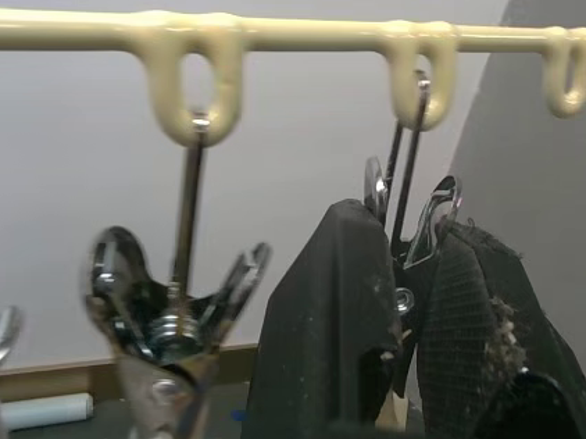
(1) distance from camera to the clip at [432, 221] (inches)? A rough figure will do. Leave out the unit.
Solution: 4
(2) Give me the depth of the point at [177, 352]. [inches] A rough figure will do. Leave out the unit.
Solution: 5
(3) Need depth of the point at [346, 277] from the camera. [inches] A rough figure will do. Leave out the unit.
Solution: 3
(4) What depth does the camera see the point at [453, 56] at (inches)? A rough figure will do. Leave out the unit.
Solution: 4
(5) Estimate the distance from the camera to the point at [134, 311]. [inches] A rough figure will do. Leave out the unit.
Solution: 5
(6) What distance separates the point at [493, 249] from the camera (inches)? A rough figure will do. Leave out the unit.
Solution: 3
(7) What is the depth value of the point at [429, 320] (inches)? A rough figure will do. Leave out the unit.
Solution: 3
